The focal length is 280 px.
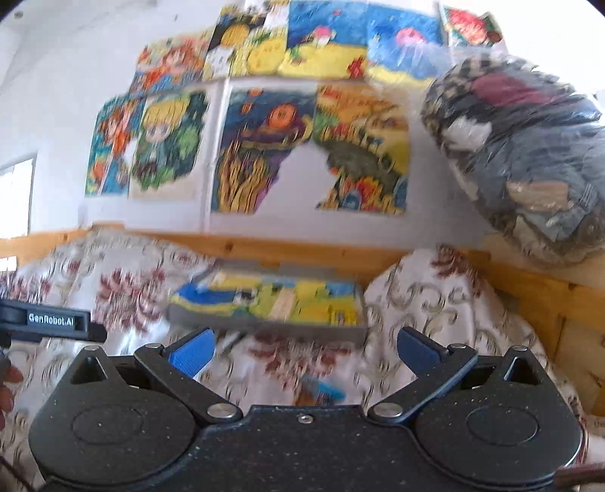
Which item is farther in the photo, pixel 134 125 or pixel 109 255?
pixel 134 125

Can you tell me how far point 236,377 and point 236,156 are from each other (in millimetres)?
597

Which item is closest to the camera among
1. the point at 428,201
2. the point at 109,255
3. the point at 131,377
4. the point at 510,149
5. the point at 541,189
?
the point at 131,377

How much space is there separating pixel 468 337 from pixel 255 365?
30.5cm

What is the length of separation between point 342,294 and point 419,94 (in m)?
0.619

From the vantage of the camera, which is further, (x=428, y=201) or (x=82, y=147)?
(x=82, y=147)

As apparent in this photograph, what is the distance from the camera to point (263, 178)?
2.440ft

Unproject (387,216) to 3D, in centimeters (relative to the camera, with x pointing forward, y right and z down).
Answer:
(73.1, 21.8, -11.9)

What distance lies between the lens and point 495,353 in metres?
0.317

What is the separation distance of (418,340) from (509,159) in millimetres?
448

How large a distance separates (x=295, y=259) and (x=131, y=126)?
2.421ft

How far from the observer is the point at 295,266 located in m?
0.695

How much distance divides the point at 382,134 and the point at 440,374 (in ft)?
2.491

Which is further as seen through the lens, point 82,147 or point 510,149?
point 82,147

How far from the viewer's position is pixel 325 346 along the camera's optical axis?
17.20 inches

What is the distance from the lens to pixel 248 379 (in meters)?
0.377

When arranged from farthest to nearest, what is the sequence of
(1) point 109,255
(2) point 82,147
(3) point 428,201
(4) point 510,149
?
(2) point 82,147 > (3) point 428,201 > (1) point 109,255 > (4) point 510,149

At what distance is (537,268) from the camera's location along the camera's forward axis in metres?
0.411

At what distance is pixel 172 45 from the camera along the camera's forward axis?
710mm

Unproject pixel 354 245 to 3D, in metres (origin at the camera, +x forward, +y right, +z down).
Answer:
(0.747, 0.129, -0.042)

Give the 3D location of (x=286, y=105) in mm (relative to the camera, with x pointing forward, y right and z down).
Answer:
(715, -58, -440)

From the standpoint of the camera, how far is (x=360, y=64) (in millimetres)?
664

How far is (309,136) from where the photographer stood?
72.1 centimetres
